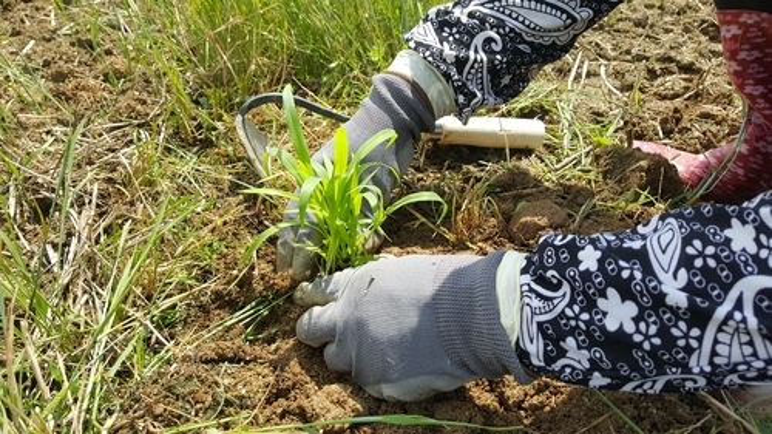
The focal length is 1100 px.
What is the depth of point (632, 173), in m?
1.055
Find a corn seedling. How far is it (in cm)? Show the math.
Location: (334, 195)
Endpoints: (284, 88), (371, 258)
Apparent size = sqrt((371 - 284)**2 + (258 - 88)**2) = 191 px
Physical size ~ 15.8 cm
Distance from the camera = focal length * physical size / apparent size = 1100 * 15.8 / 191 = 91.0 cm
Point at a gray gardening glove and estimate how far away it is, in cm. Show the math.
Location: (419, 323)
Endpoints: (298, 329), (518, 317)
Apparent size = sqrt((518 - 298)**2 + (329 - 317)**2) = 220 px
Physical size ~ 17.1 cm
Distance from the camera = focal length * physical size / apparent size = 1100 * 17.1 / 220 = 85.5 cm
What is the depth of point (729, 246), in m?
0.742
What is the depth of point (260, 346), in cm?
93.1
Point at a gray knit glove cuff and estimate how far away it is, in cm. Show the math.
Location: (474, 318)
Endpoints: (453, 257), (494, 377)
Apparent size = sqrt((494 - 453)**2 + (377 - 257)**2) = 127 px
Physical size ~ 9.8 cm
Distance from the camera = focal length * physical size / apparent size = 1100 * 9.8 / 127 = 84.9 cm
